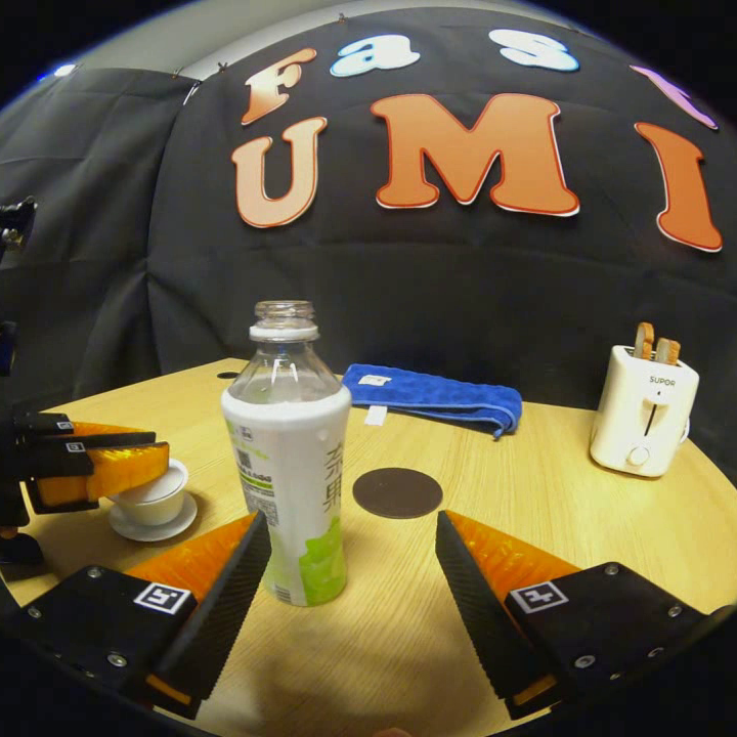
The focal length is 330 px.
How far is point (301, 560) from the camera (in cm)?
15.4
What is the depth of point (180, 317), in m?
0.77
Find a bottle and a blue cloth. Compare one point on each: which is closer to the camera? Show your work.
Bottle: at (287, 400), depth: about 12.6 cm
Blue cloth: at (423, 395), depth: about 50.7 cm
Depths: 12.6 < 50.7
Closer: bottle
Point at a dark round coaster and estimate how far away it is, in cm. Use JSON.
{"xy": [395, 492], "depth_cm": 31.0}
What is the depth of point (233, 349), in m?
0.79
